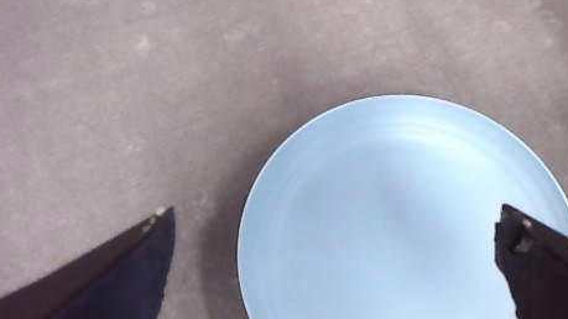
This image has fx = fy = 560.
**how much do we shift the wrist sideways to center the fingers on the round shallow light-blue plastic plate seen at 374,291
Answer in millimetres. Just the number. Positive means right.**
22

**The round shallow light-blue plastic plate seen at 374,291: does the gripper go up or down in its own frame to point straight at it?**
down

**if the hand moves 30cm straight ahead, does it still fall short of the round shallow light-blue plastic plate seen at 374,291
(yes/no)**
no

